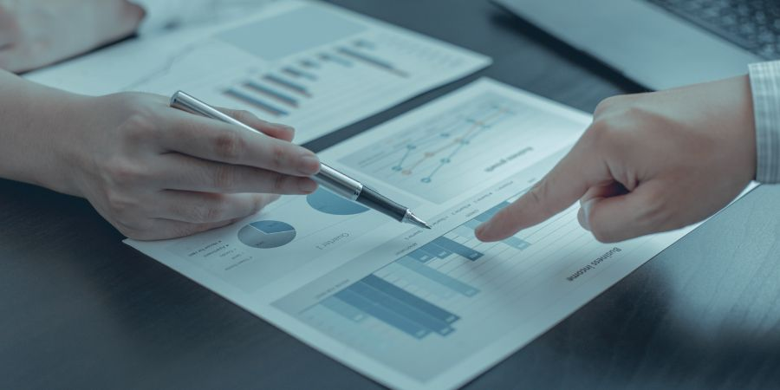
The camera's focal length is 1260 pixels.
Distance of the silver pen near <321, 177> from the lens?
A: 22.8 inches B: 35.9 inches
A
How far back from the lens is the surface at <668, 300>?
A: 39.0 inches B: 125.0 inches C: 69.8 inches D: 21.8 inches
D
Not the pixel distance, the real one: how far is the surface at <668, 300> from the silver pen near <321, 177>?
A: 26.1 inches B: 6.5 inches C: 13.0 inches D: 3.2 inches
B
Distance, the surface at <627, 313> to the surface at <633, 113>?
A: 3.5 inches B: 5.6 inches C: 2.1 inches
A
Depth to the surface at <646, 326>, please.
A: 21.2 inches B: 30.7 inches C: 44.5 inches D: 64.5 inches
A
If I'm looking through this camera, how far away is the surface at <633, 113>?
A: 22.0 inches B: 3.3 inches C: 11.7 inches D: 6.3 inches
A
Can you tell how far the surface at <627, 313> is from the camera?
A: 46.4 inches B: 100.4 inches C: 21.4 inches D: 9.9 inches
C
